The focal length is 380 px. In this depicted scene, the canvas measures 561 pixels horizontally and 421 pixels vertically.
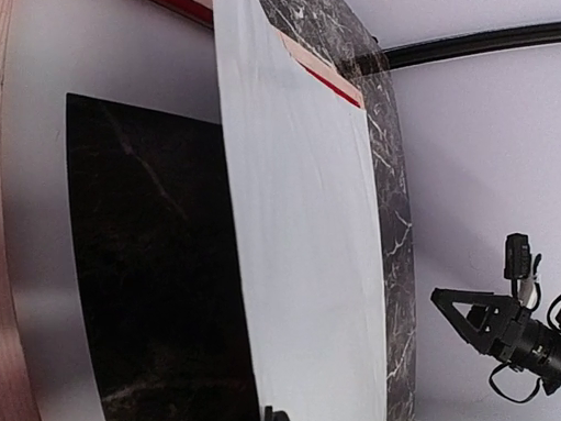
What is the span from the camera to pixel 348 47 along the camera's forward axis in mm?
407

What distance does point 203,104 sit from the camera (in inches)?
6.93

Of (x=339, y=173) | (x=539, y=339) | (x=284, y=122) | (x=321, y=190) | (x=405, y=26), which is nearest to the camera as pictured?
(x=284, y=122)

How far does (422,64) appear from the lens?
0.669m

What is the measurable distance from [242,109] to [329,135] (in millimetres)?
129

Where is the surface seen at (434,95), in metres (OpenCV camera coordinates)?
(0.295, -0.220, 0.659)

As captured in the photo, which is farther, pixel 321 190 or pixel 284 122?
pixel 321 190

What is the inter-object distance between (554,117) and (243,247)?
663 mm

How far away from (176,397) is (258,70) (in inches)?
6.77

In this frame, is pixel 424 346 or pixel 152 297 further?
pixel 424 346

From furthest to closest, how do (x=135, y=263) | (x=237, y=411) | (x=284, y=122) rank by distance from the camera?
1. (x=284, y=122)
2. (x=237, y=411)
3. (x=135, y=263)

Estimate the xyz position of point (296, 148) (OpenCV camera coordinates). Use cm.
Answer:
(1.1, -3.9, 23.9)

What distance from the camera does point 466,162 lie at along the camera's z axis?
632 millimetres

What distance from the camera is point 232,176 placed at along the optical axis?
0.168 metres

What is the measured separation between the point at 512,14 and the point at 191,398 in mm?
702

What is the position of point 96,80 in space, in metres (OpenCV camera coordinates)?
(-0.067, -0.049, 0.122)

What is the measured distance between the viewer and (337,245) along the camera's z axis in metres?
0.290

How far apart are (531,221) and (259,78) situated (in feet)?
1.946

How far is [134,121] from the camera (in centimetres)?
13.8

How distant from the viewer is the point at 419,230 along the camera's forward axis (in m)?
0.674

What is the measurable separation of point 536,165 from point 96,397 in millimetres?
709

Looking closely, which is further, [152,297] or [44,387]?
[152,297]

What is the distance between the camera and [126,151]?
13.3 centimetres
